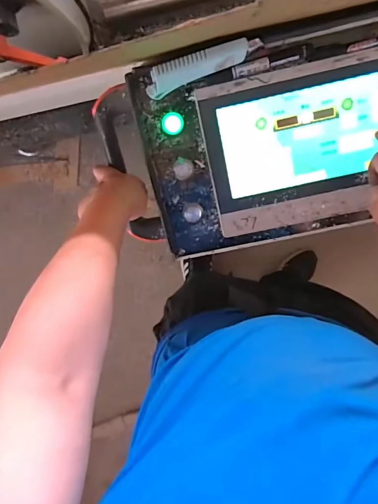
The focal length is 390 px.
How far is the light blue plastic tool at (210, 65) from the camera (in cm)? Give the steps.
Edge pixels: (145, 89), (258, 39)
True size across the line of sight ≈ 15.5 cm
Size in pixels = √((258 − 145)² + (89 − 39)²) = 124 px
Depth = focal length × true size / size in pixels = 390 × 15.5 / 124 = 48.8 cm
